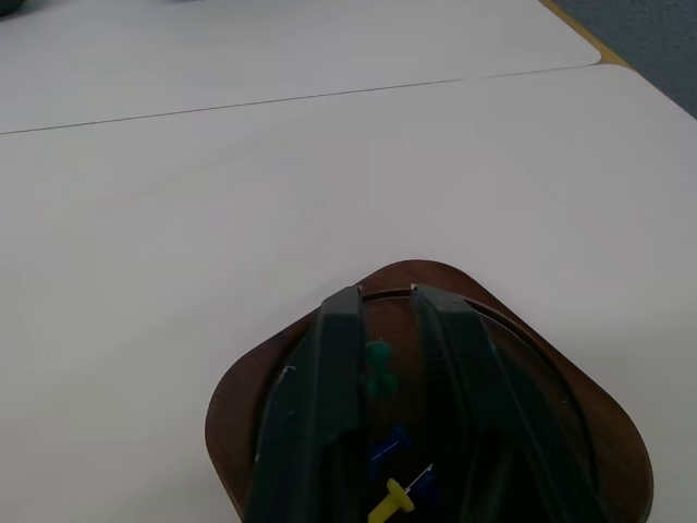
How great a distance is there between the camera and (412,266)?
0.136m

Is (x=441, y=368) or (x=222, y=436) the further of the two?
(x=222, y=436)

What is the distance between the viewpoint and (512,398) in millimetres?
63

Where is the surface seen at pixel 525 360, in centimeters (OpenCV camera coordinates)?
(5.1, 2.8, 12.1)

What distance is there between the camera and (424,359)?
0.076 metres

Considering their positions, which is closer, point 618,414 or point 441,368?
point 441,368

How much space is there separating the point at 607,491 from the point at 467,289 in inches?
2.45

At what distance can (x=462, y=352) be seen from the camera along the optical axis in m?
0.068

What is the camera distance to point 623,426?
0.366 ft

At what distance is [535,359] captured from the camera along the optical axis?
0.122m

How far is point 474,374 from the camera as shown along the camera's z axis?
0.213ft

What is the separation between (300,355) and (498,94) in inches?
8.02

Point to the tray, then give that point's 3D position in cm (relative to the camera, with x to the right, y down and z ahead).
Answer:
(588, 399), at (6.6, 3.7, 11.6)

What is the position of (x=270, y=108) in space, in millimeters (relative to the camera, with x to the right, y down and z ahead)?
(-38, -78, 219)

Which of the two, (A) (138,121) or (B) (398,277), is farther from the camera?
(A) (138,121)

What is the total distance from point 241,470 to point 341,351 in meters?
0.049

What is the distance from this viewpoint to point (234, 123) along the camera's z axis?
21.3cm

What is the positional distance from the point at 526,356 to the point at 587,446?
0.085 ft
